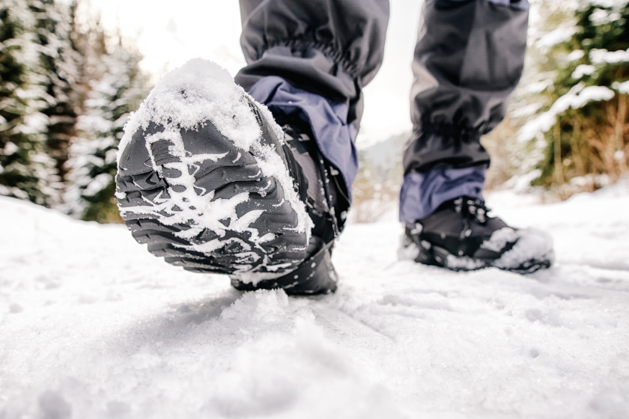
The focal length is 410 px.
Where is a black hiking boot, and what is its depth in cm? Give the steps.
Pixel: (219, 185)
Edges: (147, 98), (309, 293)
Size in the image = √((309 - 147)² + (293 - 98)²) = 254 px
Physical size ≈ 15.8 cm
Depth = focal length · physical size / size in the image = 410 · 15.8 / 254 = 25.5 cm
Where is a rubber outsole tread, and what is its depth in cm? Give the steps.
Pixel: (212, 185)
Edges: (120, 160), (305, 254)
Size in the image = √((305 - 120)² + (254 - 160)²) = 208 px
Physical size ≈ 13.1 cm
Depth = focal length · physical size / size in the image = 410 · 13.1 / 208 = 25.8 cm
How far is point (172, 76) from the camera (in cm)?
24.2
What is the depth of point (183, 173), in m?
0.244
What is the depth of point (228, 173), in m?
0.247
